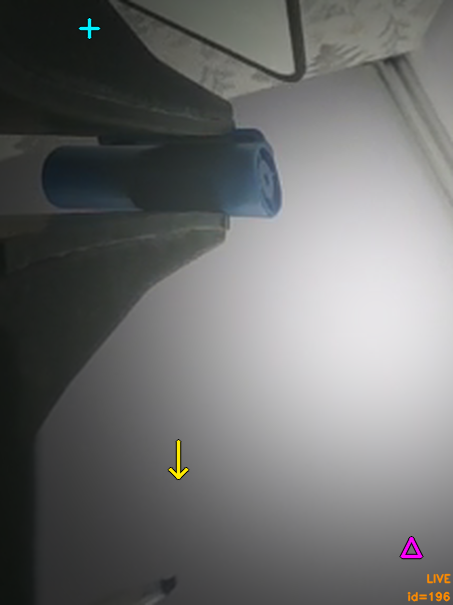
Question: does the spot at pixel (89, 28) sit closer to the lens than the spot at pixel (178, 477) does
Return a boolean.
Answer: True

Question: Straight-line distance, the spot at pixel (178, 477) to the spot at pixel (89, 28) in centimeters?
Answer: ~77.6 centimeters

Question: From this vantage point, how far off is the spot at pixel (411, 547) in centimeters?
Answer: ~84.5 centimeters

